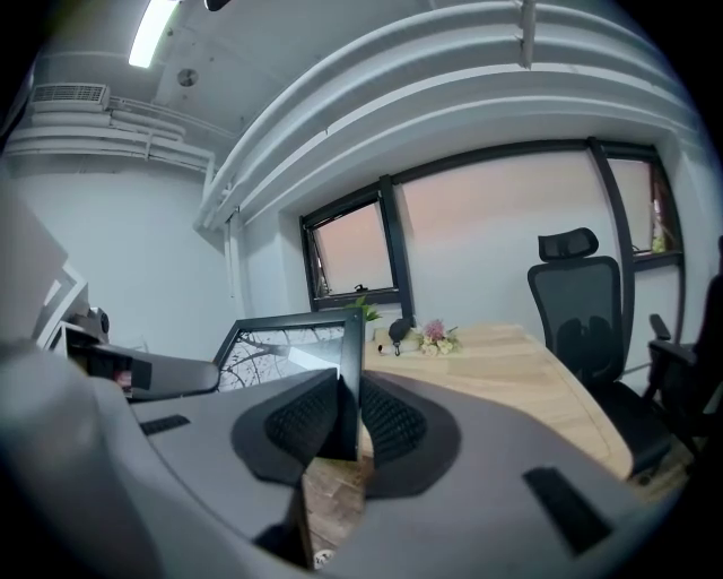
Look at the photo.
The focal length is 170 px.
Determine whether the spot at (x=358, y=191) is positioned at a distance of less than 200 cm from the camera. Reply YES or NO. YES
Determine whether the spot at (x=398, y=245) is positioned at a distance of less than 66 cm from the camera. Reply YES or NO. NO
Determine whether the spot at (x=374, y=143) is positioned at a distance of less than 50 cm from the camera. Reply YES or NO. NO
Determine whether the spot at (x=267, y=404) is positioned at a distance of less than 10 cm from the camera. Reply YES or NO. YES
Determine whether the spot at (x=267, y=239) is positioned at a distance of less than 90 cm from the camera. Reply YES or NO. NO
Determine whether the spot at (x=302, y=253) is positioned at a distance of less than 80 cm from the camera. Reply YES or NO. NO
